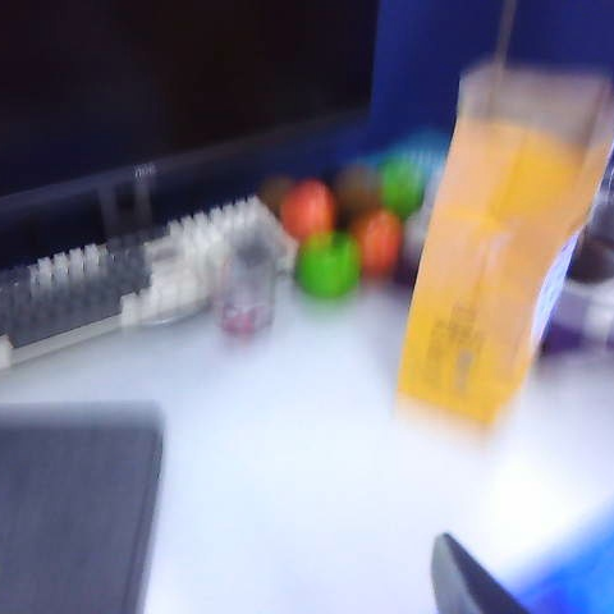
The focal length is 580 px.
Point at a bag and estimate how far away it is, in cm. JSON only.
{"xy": [498, 283], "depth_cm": 47.0}
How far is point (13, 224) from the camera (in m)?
0.740
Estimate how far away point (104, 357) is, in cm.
65.7
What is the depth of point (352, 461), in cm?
53.4
